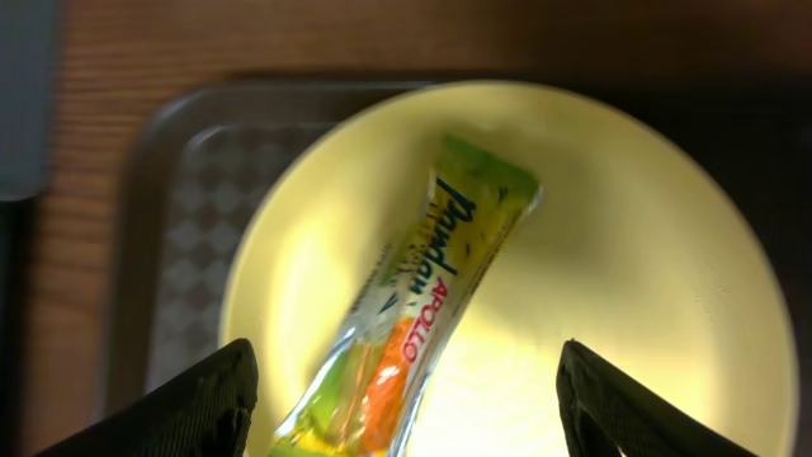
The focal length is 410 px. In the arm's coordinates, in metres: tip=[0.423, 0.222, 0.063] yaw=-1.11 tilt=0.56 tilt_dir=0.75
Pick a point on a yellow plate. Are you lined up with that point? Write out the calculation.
Yellow plate: at (629, 272)
Spot straight below the gripper: (427, 342)
Error right in the picture: about 0.070 m
Error up in the picture: about 0.024 m
Picture right, in the arm's axes = (cos(yaw), sin(yaw)) = (cos(-1.11), sin(-1.11)) = (0.445, -0.896)
Picture up, in the arm's axes = (-sin(yaw), cos(yaw)) = (0.896, 0.445)
Move = error right * picture right + error up * picture up = 0.070 * (0.445, -0.896) + 0.024 * (0.896, 0.445) = (0.053, -0.052) m
Goal = tip + move = (0.423, 0.222) + (0.053, -0.052) = (0.476, 0.170) m
Length of the move = sqrt(0.053^2 + (-0.052)^2) = 0.074 m
Lined up (within 0.02 m)? 0.074 >= 0.02, so no
